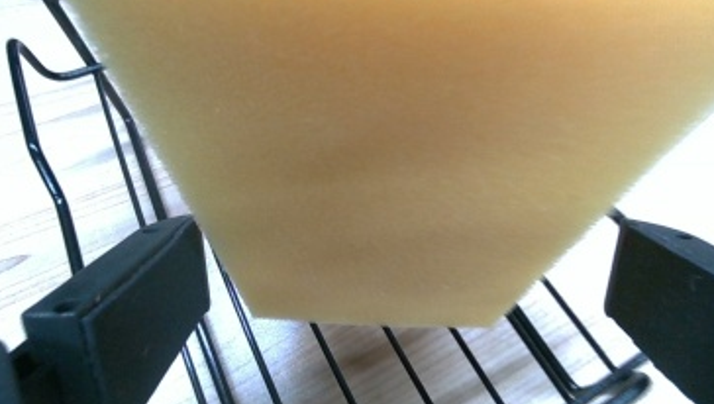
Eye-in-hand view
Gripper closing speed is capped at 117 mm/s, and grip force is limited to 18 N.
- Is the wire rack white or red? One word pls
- Black
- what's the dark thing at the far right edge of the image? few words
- A gripper finger
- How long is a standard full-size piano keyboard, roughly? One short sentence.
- A full 88-key piano keyboard is about 1.2 m long.
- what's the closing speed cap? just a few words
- 117 mm/s
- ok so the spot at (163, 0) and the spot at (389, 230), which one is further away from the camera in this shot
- I'd go with the spot at (389, 230).
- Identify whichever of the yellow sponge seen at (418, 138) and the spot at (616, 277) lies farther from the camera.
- Looks like the spot at (616, 277).
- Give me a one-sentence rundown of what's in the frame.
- A big yellow foam-like block sits between two dark gripper fingers, above a wire rack on a light wood-grain surface.
